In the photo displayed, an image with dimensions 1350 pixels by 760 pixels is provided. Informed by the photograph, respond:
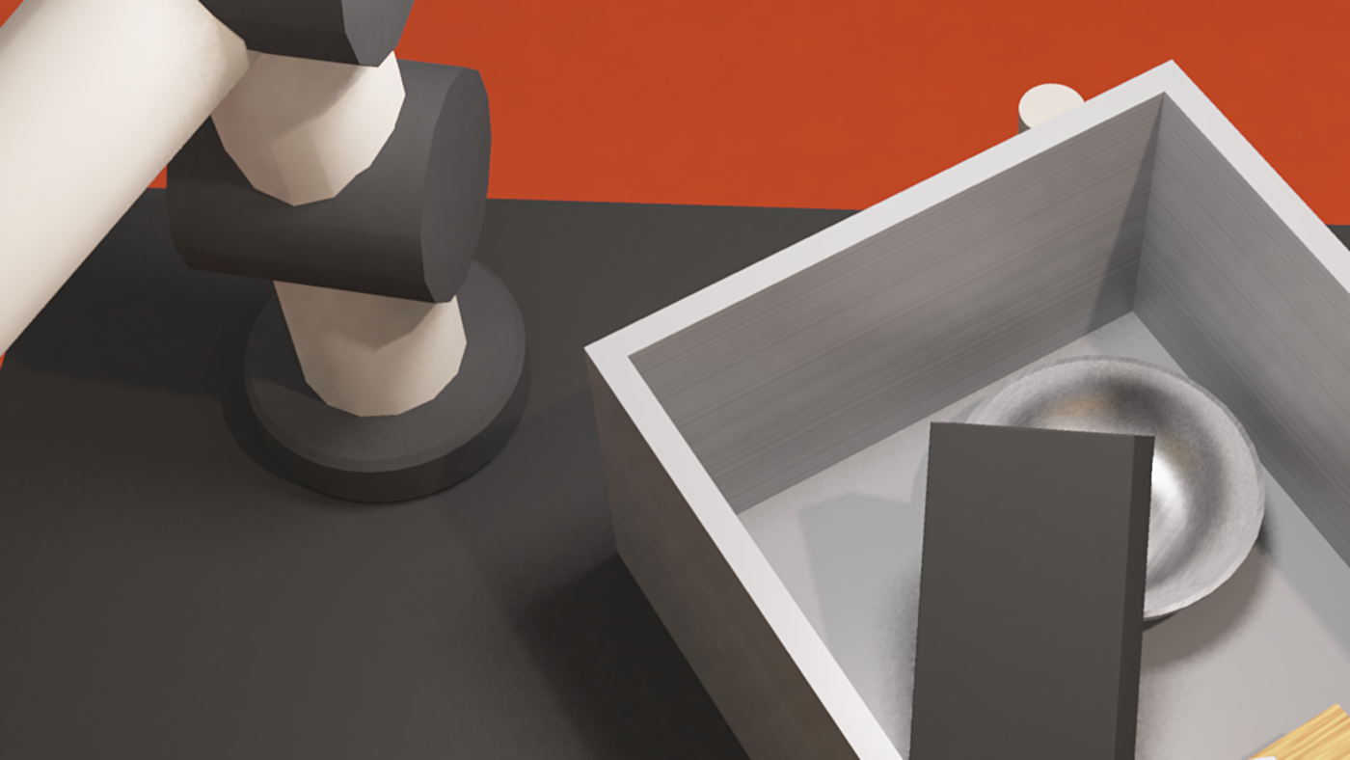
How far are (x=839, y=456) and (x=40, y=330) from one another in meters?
0.421

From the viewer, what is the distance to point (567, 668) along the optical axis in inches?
45.89

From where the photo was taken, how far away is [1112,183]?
1.154 m

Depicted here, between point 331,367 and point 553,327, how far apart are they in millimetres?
139

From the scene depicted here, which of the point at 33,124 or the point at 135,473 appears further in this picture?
the point at 135,473

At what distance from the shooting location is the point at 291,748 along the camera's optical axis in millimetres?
1152

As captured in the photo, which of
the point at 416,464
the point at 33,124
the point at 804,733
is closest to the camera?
the point at 33,124

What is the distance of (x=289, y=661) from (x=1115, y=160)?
447 millimetres

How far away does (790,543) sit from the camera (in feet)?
3.913

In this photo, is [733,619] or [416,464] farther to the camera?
[416,464]

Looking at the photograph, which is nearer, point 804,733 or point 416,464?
point 804,733

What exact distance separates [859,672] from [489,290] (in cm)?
26.9

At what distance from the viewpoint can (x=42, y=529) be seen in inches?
48.33

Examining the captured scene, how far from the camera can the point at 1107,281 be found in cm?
122.0

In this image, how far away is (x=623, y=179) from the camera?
2156 millimetres

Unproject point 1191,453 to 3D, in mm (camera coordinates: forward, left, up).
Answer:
(1190, -245, -35)

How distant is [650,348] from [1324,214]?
3.841 ft

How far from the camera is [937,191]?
1.095 m

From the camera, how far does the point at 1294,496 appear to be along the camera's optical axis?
118.4cm

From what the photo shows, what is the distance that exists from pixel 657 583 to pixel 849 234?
187 mm

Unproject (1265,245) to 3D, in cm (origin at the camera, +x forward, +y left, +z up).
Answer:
(109.8, -25.8, 5.9)

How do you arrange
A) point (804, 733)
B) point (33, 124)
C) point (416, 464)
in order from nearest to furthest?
1. point (33, 124)
2. point (804, 733)
3. point (416, 464)

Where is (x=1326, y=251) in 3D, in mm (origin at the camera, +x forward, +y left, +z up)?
(1063, -276, 54)
